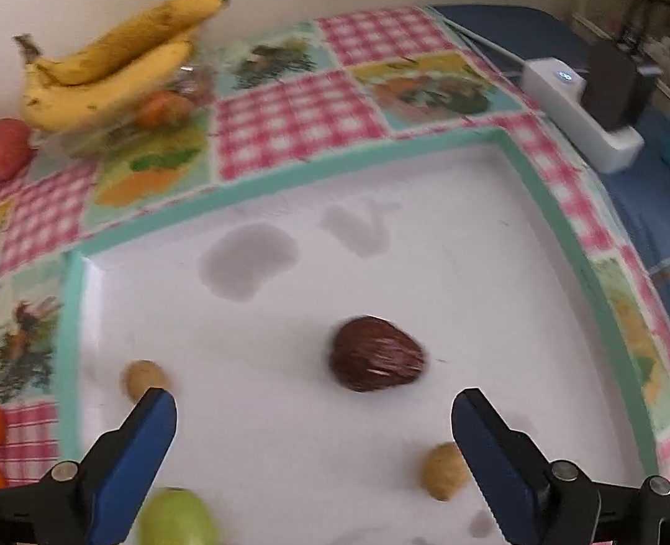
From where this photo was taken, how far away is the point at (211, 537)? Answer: 131 millimeters.
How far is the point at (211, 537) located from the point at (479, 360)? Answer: 154 millimeters.
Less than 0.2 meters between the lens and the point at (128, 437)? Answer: Yes.
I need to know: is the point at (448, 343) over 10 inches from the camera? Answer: No.
